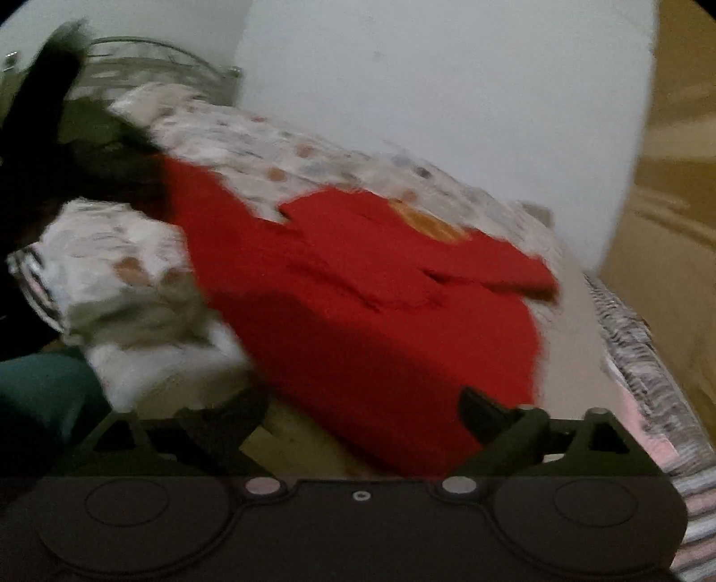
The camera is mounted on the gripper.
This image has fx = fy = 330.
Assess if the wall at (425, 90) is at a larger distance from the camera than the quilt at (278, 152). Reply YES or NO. YES
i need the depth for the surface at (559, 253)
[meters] 0.660
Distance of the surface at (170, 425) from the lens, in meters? 0.076
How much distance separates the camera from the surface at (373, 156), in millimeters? 788
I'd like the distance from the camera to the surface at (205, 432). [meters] 0.077
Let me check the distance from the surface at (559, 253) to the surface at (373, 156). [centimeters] 51.0
